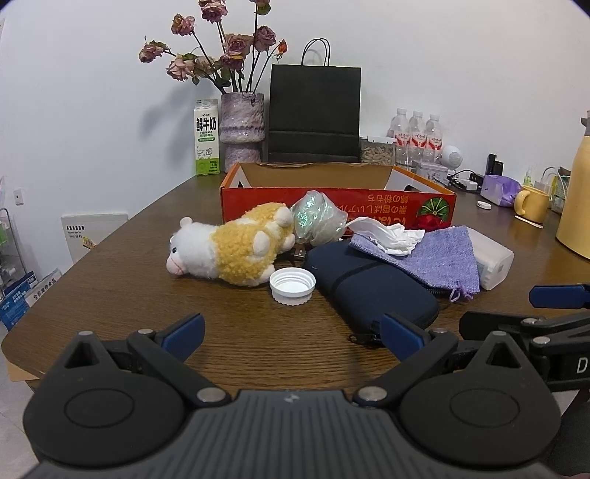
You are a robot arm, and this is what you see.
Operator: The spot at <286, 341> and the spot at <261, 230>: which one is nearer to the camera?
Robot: the spot at <286, 341>
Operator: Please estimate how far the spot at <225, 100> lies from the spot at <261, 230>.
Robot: 24.0 inches
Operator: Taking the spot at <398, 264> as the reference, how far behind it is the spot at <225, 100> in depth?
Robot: 17.1 inches
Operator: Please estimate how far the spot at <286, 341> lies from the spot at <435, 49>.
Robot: 39.8 inches
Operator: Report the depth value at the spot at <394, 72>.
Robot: 28.4 inches
